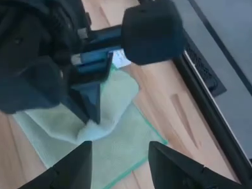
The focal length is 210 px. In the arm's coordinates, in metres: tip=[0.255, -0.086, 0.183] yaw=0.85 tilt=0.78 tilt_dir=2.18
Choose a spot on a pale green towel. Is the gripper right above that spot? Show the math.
Pale green towel: pixel (119, 140)
Where the gripper would land: (75, 179)
Offset right in the picture ≈ 0.068 m
Offset up in the picture ≈ 0.061 m
Picture right, in the arm's axes = (cos(yaw), sin(yaw)) = (cos(0.85), sin(0.85)) = (0.660, 0.751)
Picture up, in the arm's axes = (-sin(yaw), cos(yaw)) = (-0.751, 0.660)
Move = offset right × picture right + offset up × picture up = 0.068 × (0.660, 0.751) + 0.061 × (-0.751, 0.660) = (-0.001, 0.091) m
New position = tip + move = (0.255, -0.086) + (-0.001, 0.091) = (0.254, 0.005) m
Length of the move = √((-0.001)² + 0.091²) = 0.091 m
Lined up (within 0.02 m)? 0.091 ≥ 0.02, so no
